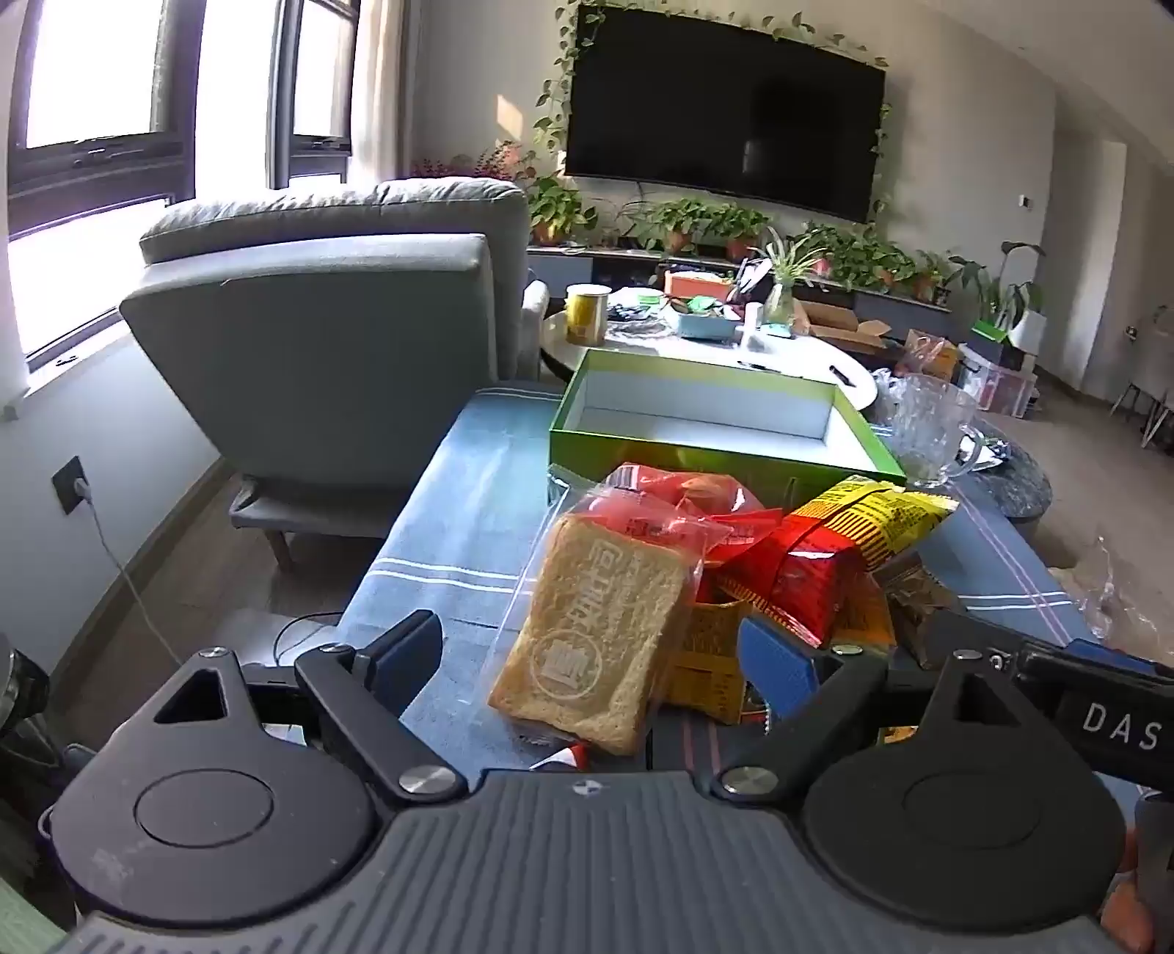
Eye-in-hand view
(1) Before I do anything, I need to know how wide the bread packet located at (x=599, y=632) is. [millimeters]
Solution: 76
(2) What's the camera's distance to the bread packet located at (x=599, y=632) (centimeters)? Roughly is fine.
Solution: 26
